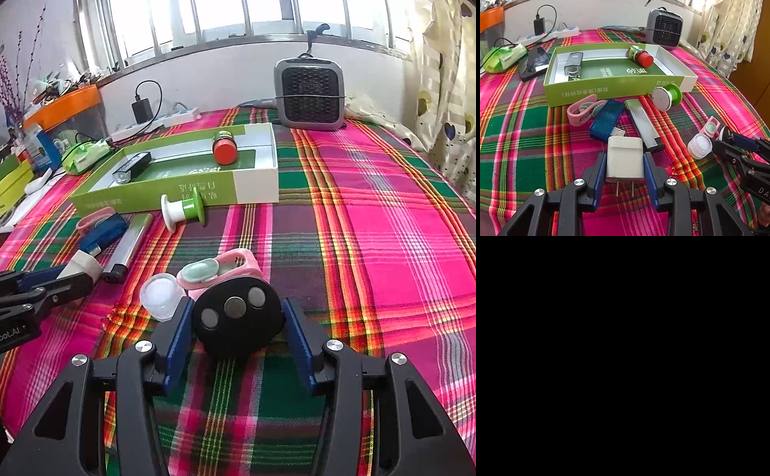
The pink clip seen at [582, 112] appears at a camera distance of 13.8 centimetres.
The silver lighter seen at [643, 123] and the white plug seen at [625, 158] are 5.4 centimetres apart.
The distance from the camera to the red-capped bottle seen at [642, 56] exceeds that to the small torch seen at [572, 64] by 4.8 centimetres.
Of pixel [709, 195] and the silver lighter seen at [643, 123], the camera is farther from the silver lighter seen at [643, 123].
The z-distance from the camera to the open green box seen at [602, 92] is 16.8 centimetres.
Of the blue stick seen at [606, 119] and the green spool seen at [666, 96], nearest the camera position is the blue stick.
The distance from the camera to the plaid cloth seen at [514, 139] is 12.0 centimetres.
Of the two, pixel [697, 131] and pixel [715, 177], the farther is pixel [697, 131].
